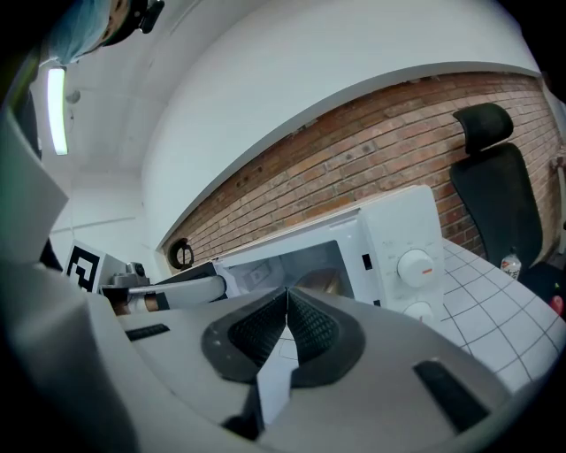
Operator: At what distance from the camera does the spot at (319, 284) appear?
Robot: 28.9 cm.
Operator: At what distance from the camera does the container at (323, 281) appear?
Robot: 29.6 cm.
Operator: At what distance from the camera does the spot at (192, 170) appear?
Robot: 82.7 cm.
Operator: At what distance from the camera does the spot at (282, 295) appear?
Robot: 9.6 cm.
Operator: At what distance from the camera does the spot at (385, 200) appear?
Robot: 11.9 cm.
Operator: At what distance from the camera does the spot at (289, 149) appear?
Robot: 63.9 cm.
